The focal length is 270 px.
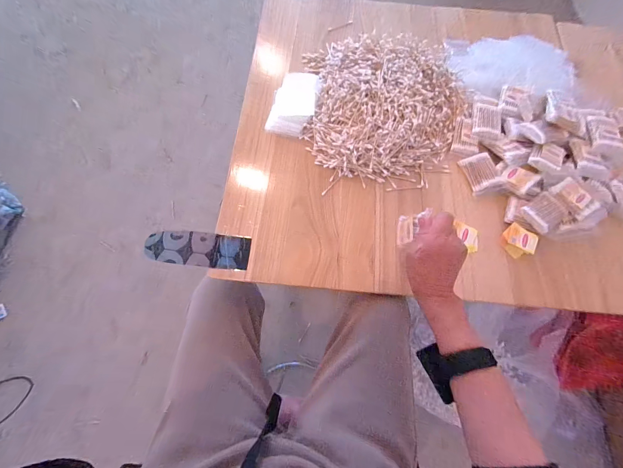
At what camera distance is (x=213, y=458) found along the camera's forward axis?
35.5cm

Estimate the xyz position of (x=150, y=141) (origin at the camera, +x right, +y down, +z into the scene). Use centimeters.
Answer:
(-69.4, -39.9, 115.2)

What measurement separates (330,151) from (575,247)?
491 mm

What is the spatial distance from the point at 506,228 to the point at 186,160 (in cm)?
109.7

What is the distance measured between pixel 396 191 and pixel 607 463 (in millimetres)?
1135

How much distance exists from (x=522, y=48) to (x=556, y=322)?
2.347 ft

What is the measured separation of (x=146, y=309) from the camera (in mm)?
936

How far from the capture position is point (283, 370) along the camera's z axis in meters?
0.883

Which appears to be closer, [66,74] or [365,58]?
[365,58]

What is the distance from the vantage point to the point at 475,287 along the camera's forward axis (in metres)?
0.472

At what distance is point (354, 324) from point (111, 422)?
843mm

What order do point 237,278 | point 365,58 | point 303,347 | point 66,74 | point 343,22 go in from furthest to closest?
1. point 66,74
2. point 303,347
3. point 343,22
4. point 365,58
5. point 237,278

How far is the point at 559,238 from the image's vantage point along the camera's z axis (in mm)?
498

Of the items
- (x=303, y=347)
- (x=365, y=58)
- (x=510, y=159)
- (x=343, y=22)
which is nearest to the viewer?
(x=510, y=159)

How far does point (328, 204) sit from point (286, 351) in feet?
2.018

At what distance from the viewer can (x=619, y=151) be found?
1.644ft

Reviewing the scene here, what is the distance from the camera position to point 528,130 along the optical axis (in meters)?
0.531

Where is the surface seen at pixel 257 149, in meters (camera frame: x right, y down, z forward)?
(-0.112, -0.175, 0.551)

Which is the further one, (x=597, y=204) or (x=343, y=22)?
(x=343, y=22)

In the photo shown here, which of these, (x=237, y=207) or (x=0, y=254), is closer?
(x=237, y=207)

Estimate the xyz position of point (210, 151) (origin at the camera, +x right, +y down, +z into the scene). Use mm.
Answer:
(-419, -343, 1103)

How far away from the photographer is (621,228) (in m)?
0.510

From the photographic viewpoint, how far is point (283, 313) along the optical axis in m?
0.951
